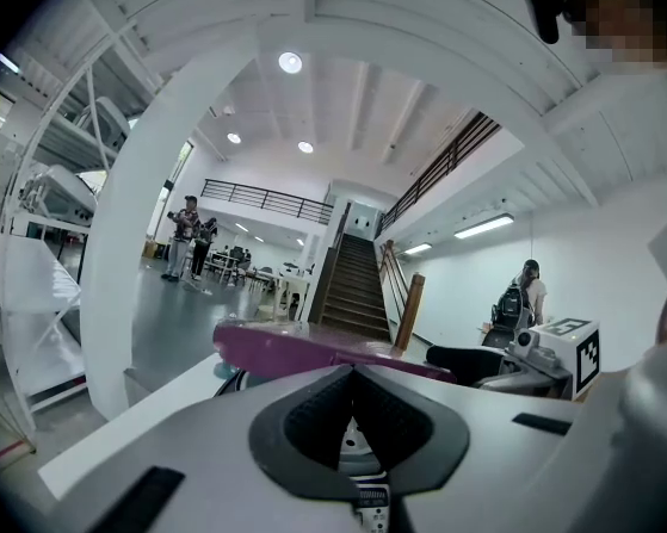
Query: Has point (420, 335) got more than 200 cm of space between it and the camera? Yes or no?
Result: Yes.
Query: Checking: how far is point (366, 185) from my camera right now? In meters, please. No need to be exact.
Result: 6.82 m.
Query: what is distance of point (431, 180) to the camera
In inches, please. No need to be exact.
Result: 126 in.
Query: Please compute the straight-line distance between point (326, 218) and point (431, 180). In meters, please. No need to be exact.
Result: 4.11 m.
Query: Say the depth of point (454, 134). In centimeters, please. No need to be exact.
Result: 407 cm.
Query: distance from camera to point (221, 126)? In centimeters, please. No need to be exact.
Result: 534 cm.
